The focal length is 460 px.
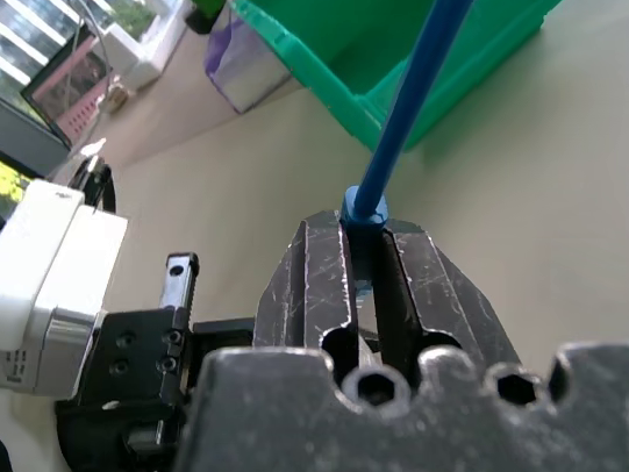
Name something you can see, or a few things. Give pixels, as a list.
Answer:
- blue cable (421, 70)

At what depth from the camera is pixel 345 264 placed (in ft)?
0.245

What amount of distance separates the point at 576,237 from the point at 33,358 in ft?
0.536

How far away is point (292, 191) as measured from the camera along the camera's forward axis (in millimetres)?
273

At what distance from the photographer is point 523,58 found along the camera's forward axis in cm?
21.2

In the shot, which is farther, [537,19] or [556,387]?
[537,19]

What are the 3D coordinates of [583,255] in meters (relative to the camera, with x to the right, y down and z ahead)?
(0.090, 0.006, 0.152)

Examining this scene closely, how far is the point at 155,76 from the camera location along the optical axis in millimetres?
645

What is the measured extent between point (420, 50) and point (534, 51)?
17.8 centimetres

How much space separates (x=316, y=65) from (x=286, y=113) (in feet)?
0.417

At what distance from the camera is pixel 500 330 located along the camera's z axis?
0.218 ft

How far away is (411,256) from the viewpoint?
7.8 cm

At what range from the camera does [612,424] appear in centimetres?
4.3

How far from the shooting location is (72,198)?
0.120 m

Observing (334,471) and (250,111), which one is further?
(250,111)

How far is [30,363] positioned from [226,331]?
0.247 ft

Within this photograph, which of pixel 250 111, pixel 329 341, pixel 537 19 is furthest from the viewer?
pixel 250 111

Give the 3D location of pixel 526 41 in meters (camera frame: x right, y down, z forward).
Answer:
(0.102, -0.094, 0.217)
